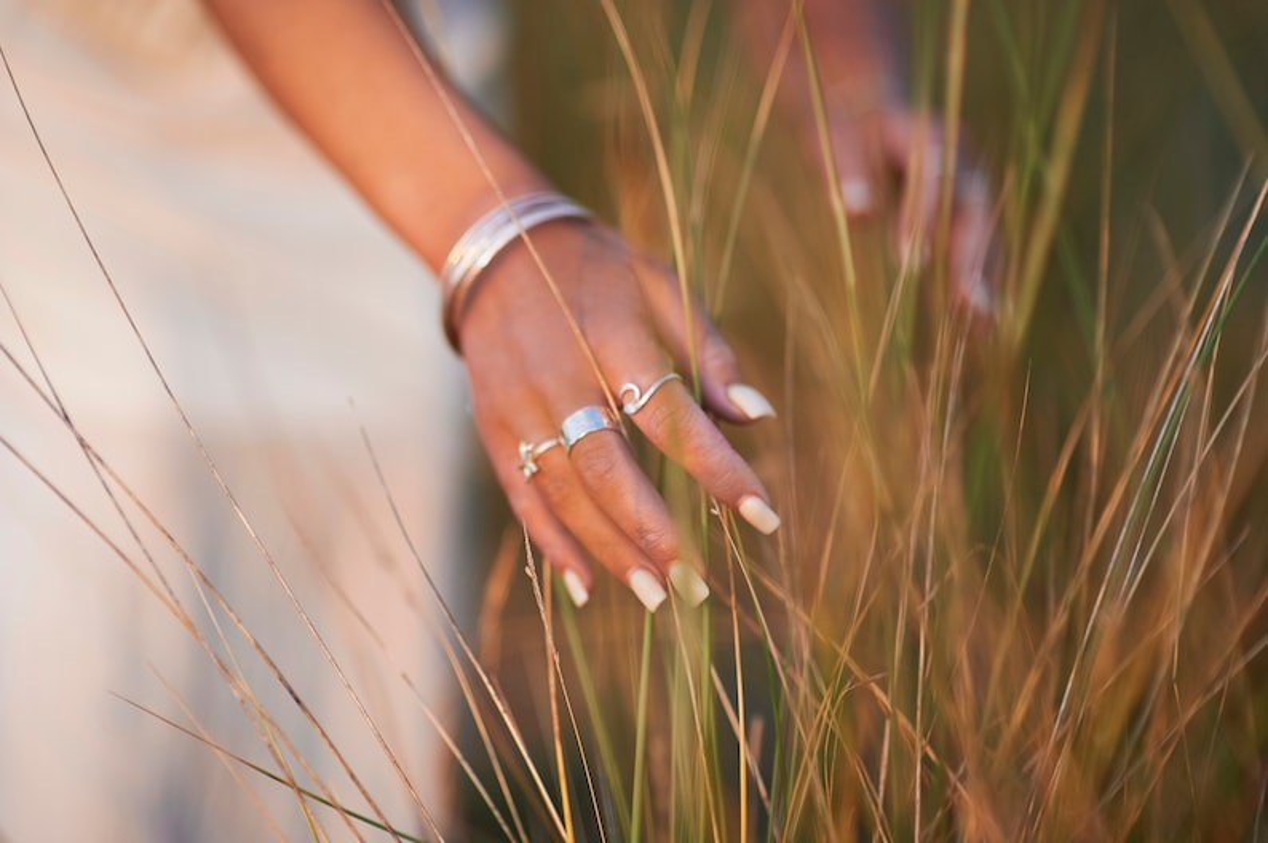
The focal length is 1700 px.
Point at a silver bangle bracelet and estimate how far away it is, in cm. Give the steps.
Location: (491, 246)
Endpoints: (441, 321), (548, 192)
Size in pixels = √((548 − 441)² + (321 − 192)²) = 168 px
Real size ≈ 6.3 cm
Depth = focal length × real size / size in pixels = 1700 × 6.3 / 168 = 63.8 cm
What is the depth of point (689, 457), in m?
0.58
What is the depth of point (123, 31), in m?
0.80
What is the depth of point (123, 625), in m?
0.79
